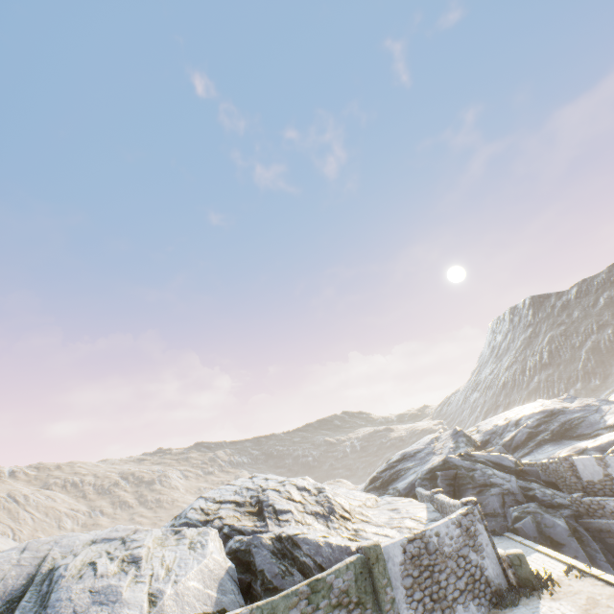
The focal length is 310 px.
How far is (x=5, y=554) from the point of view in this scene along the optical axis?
1138cm

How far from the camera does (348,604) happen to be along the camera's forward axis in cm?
935

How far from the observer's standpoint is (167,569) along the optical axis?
10.2 m

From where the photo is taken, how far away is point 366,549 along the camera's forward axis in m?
10.3

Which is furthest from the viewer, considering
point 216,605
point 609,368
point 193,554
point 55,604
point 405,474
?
point 609,368

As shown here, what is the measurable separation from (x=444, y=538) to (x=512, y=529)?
33.8 feet

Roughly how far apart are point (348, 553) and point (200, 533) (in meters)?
6.15

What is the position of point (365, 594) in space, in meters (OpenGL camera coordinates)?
(1.83, -9.07, -9.70)

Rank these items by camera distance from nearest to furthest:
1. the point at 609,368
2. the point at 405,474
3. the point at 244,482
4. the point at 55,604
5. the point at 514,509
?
the point at 55,604
the point at 514,509
the point at 244,482
the point at 405,474
the point at 609,368

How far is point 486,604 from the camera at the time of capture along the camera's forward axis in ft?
37.1

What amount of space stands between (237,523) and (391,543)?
869cm

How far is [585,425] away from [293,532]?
97.7ft

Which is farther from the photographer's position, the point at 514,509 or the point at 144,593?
the point at 514,509

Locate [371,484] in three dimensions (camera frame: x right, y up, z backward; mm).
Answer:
(6888, -18828, -32656)

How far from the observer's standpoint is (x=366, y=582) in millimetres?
9875

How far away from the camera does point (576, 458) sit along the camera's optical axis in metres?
19.1

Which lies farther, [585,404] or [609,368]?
[609,368]

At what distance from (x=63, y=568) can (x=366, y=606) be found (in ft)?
32.3

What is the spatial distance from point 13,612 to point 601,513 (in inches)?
1044

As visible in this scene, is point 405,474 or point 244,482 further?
point 405,474

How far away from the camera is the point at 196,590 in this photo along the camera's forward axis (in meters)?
9.88

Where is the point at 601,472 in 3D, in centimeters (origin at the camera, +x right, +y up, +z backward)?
(1721, -969, -1797)

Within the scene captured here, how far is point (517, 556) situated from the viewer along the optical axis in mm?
12312
